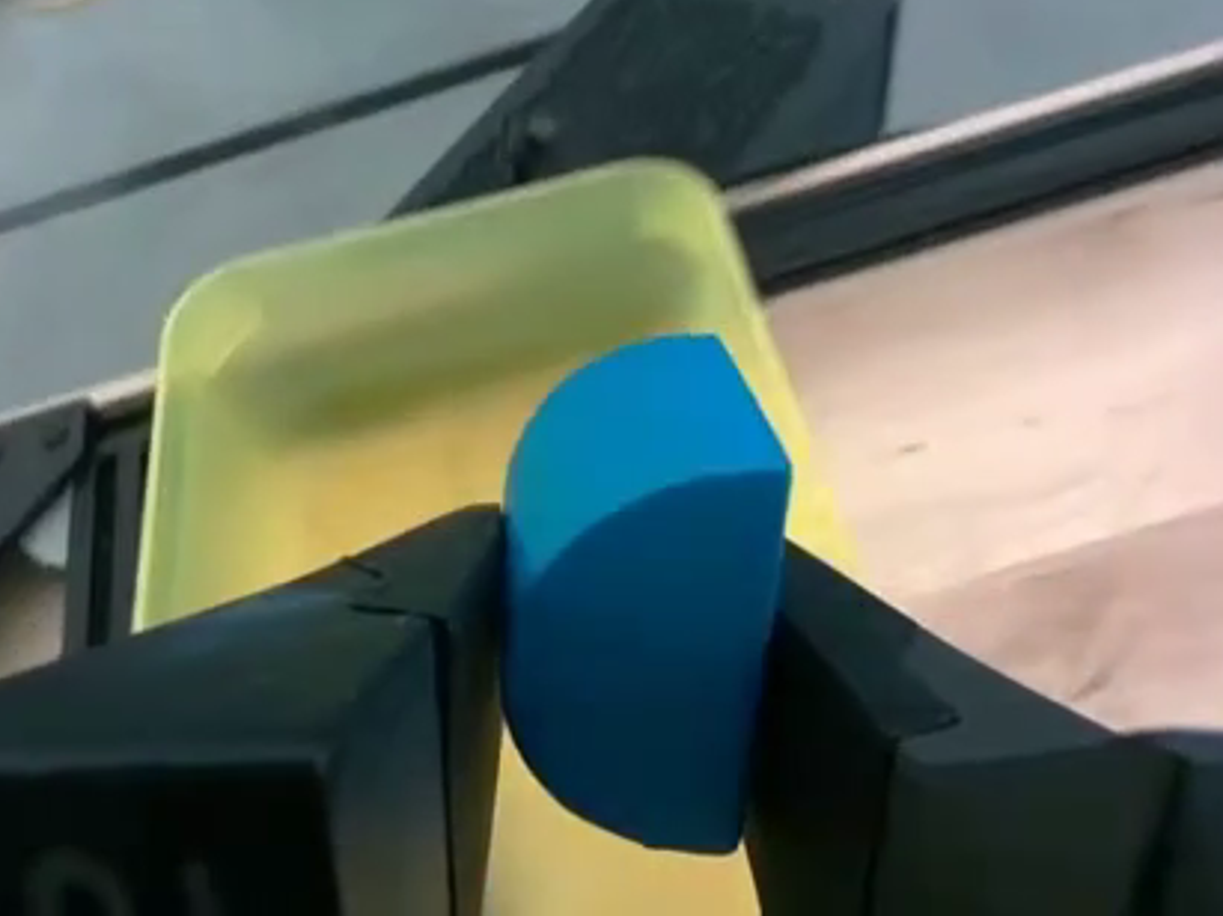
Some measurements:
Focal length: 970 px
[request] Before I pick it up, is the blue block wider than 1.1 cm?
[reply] Yes.
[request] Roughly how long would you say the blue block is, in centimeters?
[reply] Probably 4.6 cm.
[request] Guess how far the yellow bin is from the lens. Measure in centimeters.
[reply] It's 26.0 cm away.
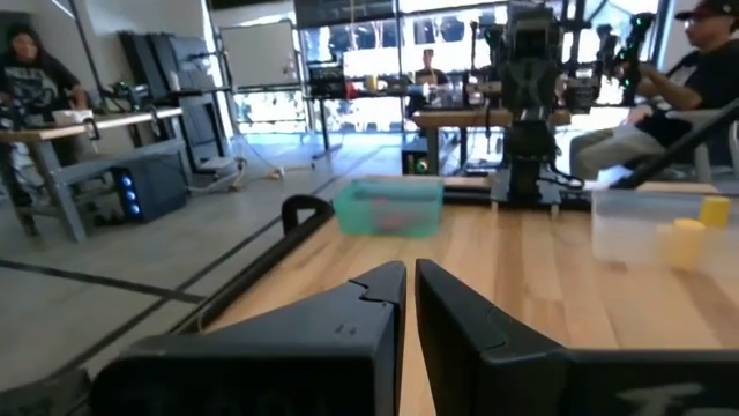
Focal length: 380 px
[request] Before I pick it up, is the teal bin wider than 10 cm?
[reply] Yes.
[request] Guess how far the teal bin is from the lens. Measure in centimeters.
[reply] It's 64.1 cm away.
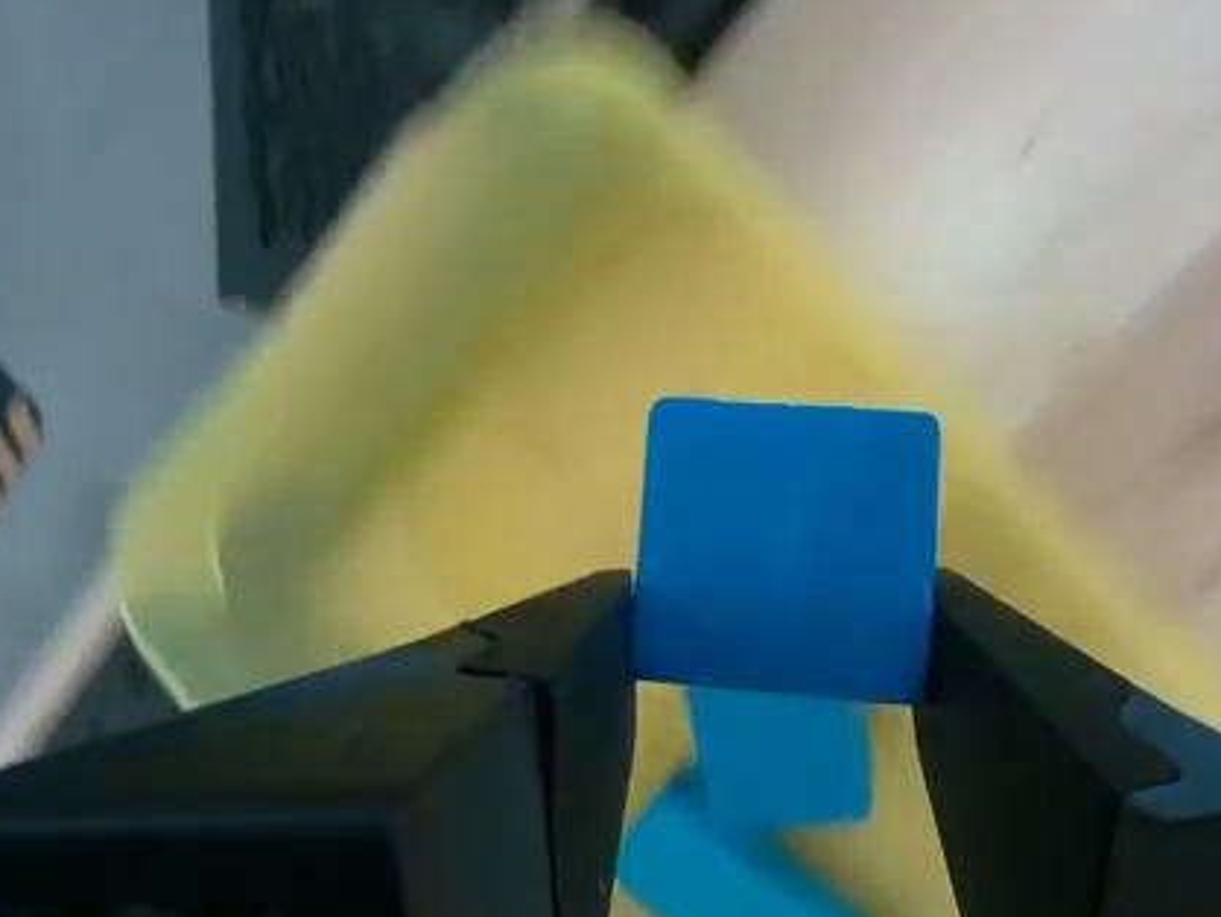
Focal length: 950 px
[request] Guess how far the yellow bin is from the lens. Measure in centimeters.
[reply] It's 19.9 cm away.
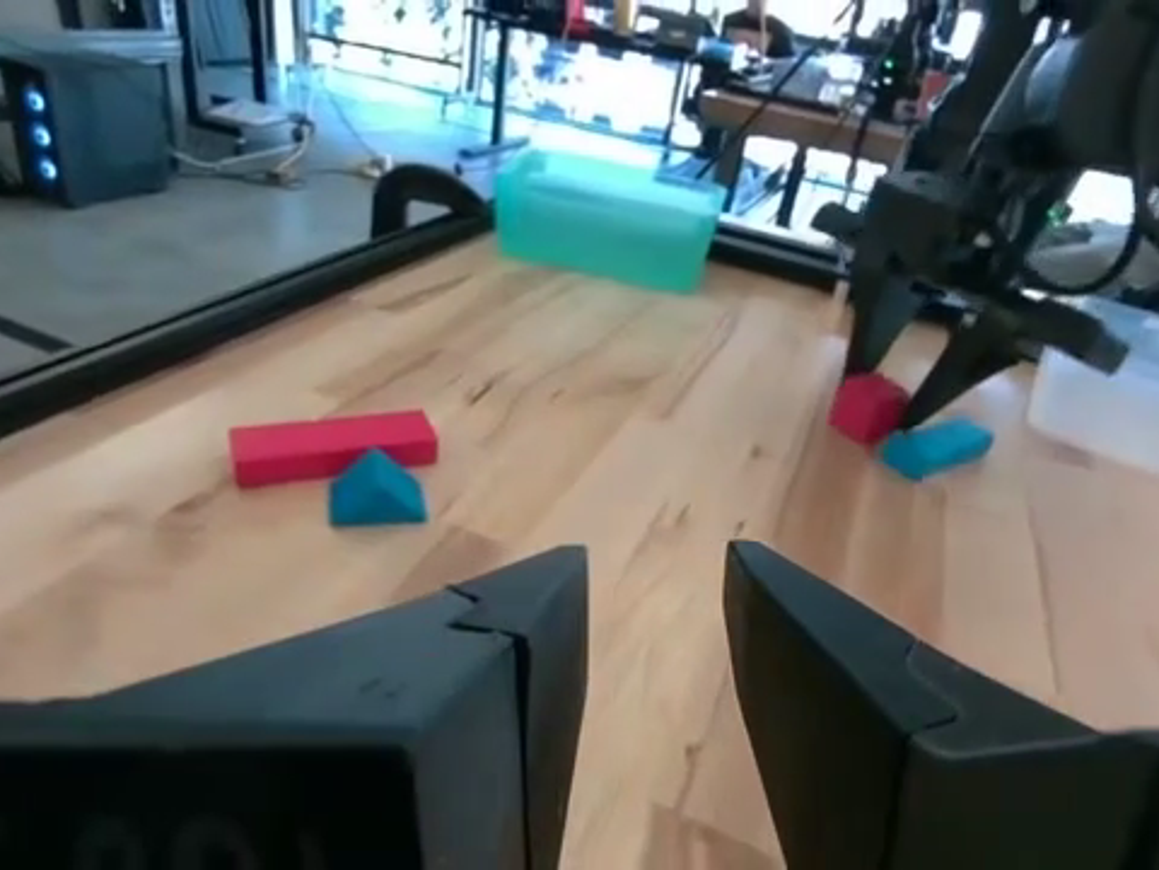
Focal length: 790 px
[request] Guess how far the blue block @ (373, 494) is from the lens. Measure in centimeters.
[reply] It's 33.2 cm away.
